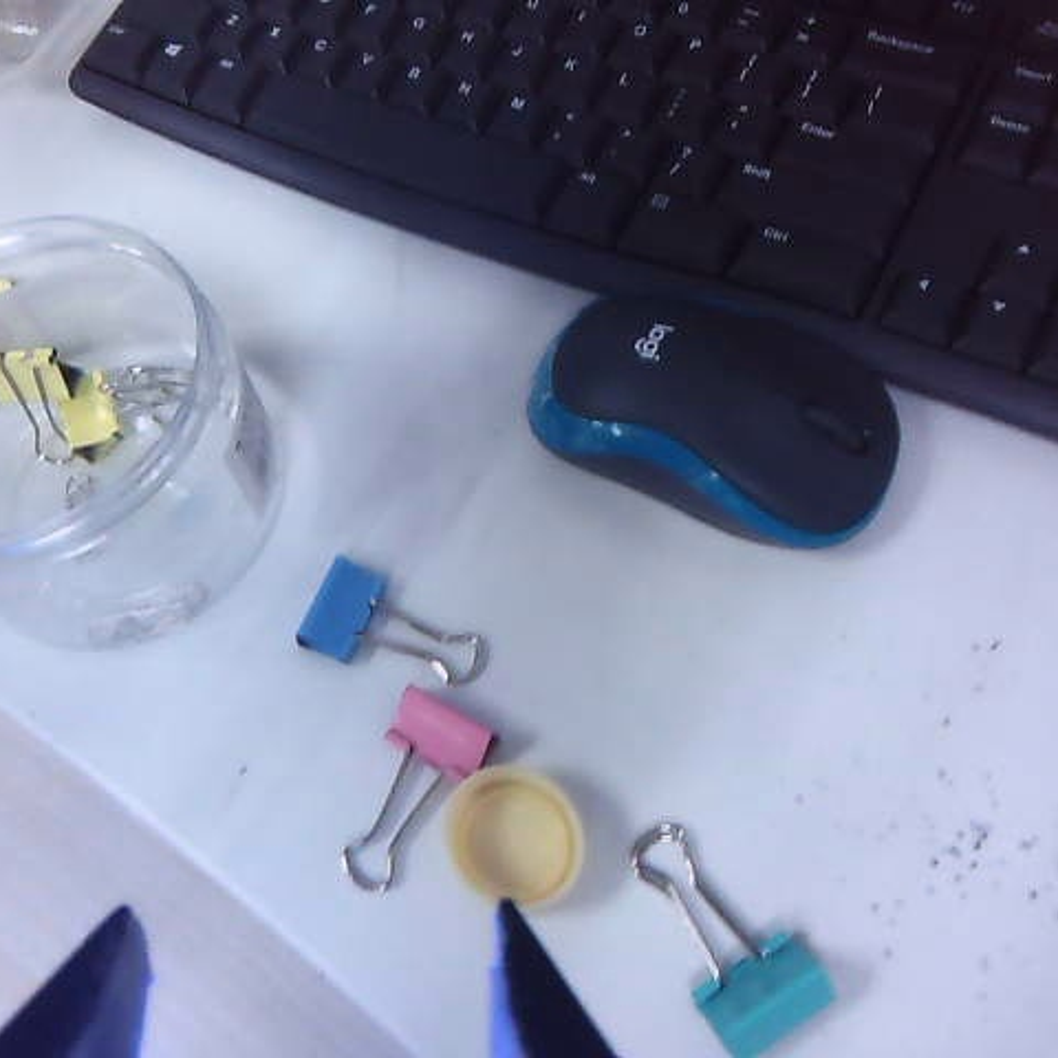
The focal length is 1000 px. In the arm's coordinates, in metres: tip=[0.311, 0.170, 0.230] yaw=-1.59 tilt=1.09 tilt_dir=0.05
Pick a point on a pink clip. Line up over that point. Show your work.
Pink clip: pixel (444, 730)
Spot straight below the gripper: (468, 1041)
Error right in the picture ≈ -0.004 m
Error up in the picture ≈ 0.068 m
Picture right, in the arm's axes = (cos(yaw), sin(yaw)) = (cos(-1.59), sin(-1.59)) = (-0.019, -1.000)
Picture up, in the arm's axes = (-sin(yaw), cos(yaw)) = (1.000, -0.019)
Move = error right × picture right + error up × picture up = -0.004 × (-0.019, -1.000) + 0.068 × (1.000, -0.019) = (0.068, 0.003) m
Target = tip + move = (0.311, 0.170) + (0.068, 0.003) = (0.379, 0.173) m
Length of the move = √(0.068² + 0.003²) = 0.068 m
Lined up to begin with (within 0.02 m)? 0.068 ≥ 0.02, so no
